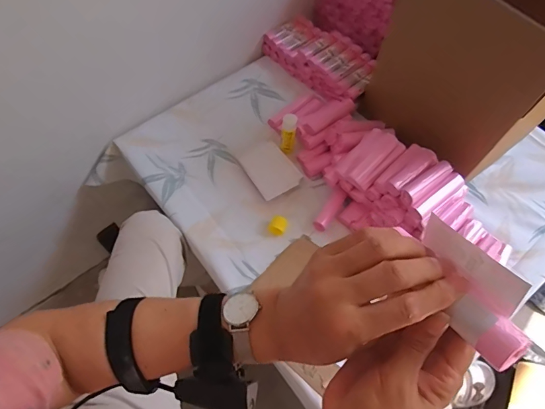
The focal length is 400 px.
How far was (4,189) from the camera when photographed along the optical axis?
0.736m

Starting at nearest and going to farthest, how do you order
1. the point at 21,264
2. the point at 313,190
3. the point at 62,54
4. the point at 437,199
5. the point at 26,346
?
1. the point at 26,346
2. the point at 62,54
3. the point at 437,199
4. the point at 313,190
5. the point at 21,264

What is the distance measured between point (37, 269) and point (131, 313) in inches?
31.83

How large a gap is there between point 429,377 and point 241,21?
84.5cm

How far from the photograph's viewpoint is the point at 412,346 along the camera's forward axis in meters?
0.275

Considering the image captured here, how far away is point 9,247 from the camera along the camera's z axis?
87.6 centimetres

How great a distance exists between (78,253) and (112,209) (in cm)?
15.1

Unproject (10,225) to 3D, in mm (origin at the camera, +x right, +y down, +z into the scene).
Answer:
(-548, 44, 828)

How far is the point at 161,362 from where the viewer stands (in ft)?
1.149

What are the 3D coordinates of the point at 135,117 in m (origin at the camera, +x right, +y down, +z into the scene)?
(-0.296, -0.187, 0.852)

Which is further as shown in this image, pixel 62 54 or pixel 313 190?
pixel 313 190

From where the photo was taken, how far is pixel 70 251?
1.040 metres

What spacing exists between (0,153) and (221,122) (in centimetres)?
42.1

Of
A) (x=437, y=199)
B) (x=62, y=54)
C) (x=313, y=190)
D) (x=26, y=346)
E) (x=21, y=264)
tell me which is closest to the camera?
(x=26, y=346)

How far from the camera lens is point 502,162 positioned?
0.871 metres

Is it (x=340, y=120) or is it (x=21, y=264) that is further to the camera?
(x=21, y=264)

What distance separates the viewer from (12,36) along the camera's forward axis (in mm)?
491

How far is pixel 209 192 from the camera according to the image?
0.803 meters

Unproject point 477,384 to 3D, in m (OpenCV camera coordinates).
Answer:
(0.543, 0.478, 1.049)

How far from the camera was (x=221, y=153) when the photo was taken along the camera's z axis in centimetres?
84.4

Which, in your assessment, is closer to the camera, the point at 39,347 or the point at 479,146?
the point at 39,347

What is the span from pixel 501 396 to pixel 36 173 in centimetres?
120.9

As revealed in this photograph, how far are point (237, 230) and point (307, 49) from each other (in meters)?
0.459
